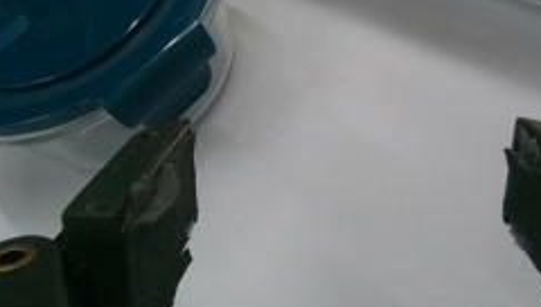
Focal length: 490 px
What's the range from the camera to the container near column 71, row 12 (mm)? Answer in a sentence.
Looking through the camera, the container near column 71, row 12 is about 217 millimetres away.

What's the range from the camera to the surface at column 433, row 95 (mm)? Answer in a sentence.
Looking through the camera, the surface at column 433, row 95 is about 224 millimetres away.

What's the range from the camera to the surface at column 447, row 174 (mm)? Answer in a sentence.
Looking through the camera, the surface at column 447, row 174 is about 204 millimetres away.

What's the range from the camera to the surface at column 57, row 62 (mm)? Answer in a sentence.
Looking through the camera, the surface at column 57, row 62 is about 201 millimetres away.

What's the range from the camera to the surface at column 404, row 125 (mm)? Answer in a sentence.
Looking through the camera, the surface at column 404, row 125 is about 221 millimetres away.

What's the range from the camera to the surface at column 321, row 102 (mm)? Answer in a sentence.
Looking through the camera, the surface at column 321, row 102 is about 242 millimetres away.

How far does the surface at column 181, row 46 lie from the point of view of this shot (mm)? Answer in a sentence.
The surface at column 181, row 46 has a depth from the camera of 190 millimetres.

